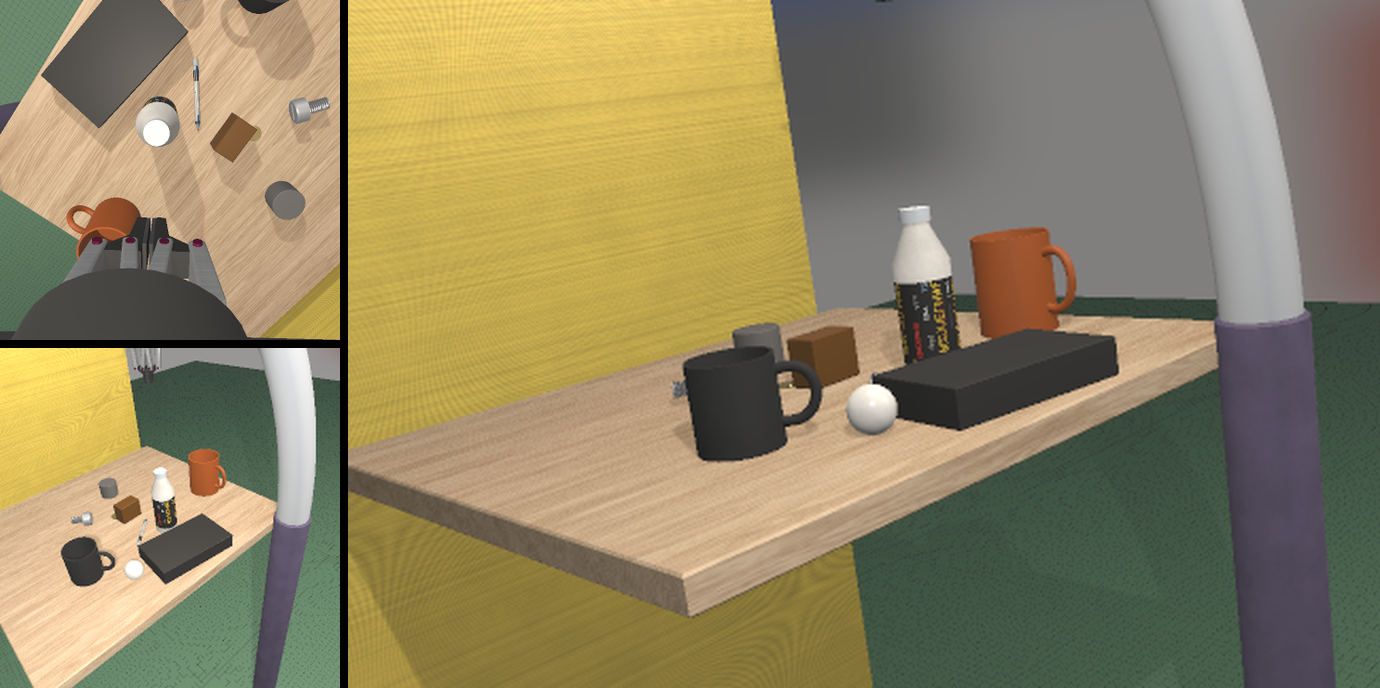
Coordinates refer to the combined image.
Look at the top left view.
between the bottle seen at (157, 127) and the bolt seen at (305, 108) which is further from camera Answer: bolt
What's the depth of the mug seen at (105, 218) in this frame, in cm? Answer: 48.1
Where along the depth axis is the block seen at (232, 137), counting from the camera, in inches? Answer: 18.7
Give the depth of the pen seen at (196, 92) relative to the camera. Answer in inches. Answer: 19.5
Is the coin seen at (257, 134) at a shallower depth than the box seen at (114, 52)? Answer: No
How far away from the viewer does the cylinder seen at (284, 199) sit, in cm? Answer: 51.4
